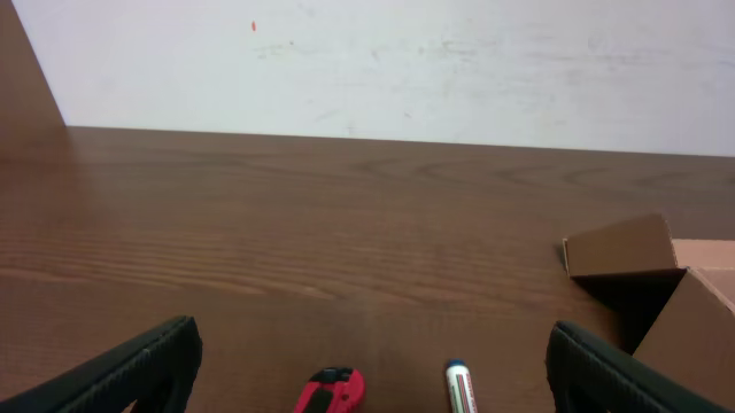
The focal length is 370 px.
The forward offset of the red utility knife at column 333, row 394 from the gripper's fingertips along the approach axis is 9 centimetres.
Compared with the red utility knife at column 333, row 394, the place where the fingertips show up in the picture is higher.
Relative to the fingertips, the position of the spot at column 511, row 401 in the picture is lower.
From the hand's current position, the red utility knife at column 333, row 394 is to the left.
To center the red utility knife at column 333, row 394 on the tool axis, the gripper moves 2 centimetres left and 14 centimetres down.
